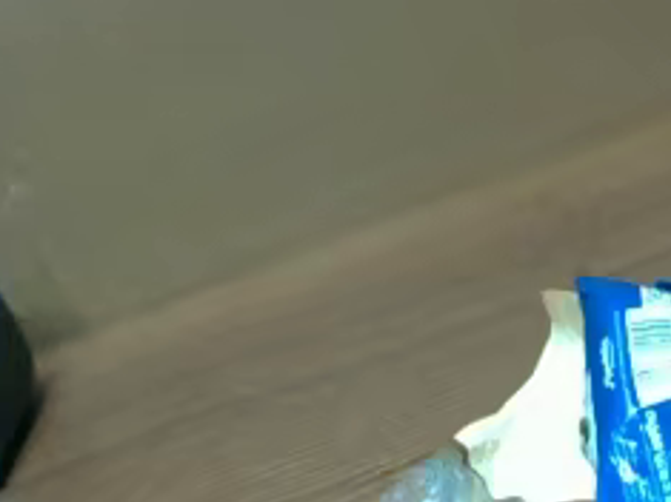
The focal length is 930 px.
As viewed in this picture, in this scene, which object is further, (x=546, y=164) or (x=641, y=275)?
(x=546, y=164)

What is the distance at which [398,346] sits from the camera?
19.53 inches

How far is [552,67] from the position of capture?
2.035 feet

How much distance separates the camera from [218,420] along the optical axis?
0.494 meters

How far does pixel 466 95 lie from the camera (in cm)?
62.3

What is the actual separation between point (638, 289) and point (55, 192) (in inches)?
17.14

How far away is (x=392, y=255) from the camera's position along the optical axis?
59.2 cm

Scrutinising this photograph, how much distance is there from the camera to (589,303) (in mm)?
308

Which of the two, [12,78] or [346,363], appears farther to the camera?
[12,78]

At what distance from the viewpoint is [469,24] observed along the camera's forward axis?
1.984 ft

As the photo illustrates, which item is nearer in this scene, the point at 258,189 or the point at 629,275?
the point at 629,275

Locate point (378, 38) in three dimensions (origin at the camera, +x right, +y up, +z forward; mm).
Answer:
(28, 139, 603)

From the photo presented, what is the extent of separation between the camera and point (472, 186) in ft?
2.106

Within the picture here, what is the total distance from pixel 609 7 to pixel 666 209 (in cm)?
16.3

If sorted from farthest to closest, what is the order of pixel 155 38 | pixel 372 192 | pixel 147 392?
pixel 372 192 > pixel 155 38 > pixel 147 392

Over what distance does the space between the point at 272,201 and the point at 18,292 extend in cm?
19.1

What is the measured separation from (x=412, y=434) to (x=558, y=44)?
313 mm

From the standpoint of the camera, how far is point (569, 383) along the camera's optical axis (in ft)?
1.130

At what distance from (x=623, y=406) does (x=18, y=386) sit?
0.406 metres

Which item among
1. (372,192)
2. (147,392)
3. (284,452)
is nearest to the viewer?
(284,452)

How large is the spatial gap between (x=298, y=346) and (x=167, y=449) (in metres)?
0.095

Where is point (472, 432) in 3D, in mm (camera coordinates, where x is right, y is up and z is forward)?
(49, -64, 330)

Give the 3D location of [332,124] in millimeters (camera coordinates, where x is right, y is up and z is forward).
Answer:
(-2, 85, 622)
